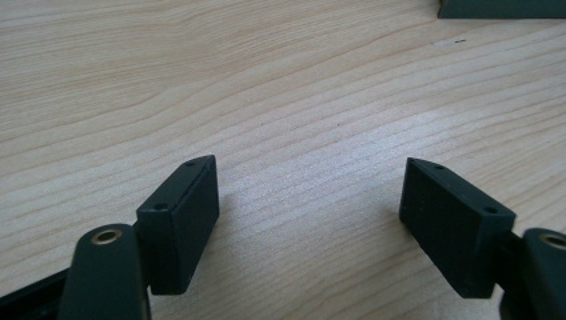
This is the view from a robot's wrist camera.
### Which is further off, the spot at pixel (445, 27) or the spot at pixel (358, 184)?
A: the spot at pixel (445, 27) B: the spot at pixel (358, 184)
A

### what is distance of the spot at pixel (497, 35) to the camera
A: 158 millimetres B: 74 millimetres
A

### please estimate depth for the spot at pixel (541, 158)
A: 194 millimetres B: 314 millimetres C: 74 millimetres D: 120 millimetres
D

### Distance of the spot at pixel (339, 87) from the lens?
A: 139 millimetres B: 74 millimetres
A

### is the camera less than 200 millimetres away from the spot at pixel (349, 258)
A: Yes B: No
A

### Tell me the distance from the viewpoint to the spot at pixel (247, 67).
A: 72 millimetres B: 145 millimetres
B

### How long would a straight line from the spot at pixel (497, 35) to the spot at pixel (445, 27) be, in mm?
28 millimetres

